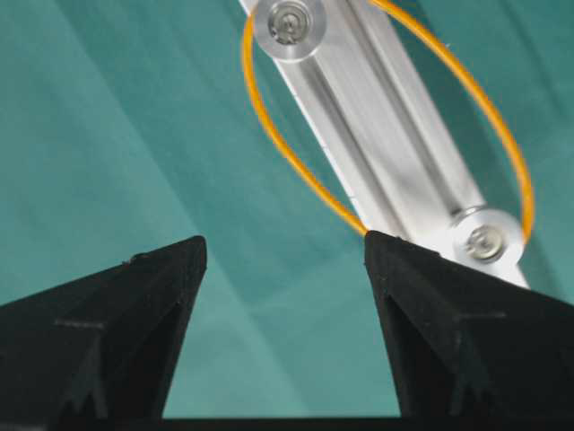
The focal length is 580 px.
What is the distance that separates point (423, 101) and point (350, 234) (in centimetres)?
8.6

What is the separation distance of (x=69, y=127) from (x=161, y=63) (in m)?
0.064

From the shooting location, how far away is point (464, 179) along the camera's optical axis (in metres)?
0.299

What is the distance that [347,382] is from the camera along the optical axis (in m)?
0.358

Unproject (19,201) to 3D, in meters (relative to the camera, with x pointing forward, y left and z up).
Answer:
(0.338, 0.153, 0.013)

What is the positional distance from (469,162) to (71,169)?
225 mm

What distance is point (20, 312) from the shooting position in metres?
0.086

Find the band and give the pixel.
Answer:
[281,145]

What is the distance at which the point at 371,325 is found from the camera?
348 millimetres

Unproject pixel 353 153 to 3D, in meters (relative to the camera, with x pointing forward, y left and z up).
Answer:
(0.300, -0.036, 0.036)

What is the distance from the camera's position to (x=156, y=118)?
324 millimetres

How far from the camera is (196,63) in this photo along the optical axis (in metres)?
0.317

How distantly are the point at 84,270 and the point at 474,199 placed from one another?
8.88 inches

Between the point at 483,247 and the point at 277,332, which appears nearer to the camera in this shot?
the point at 483,247

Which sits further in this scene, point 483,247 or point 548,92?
point 548,92

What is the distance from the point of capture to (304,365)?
356 millimetres

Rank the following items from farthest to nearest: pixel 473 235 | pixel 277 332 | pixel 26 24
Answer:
pixel 277 332, pixel 26 24, pixel 473 235

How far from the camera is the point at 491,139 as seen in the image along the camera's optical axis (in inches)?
12.65
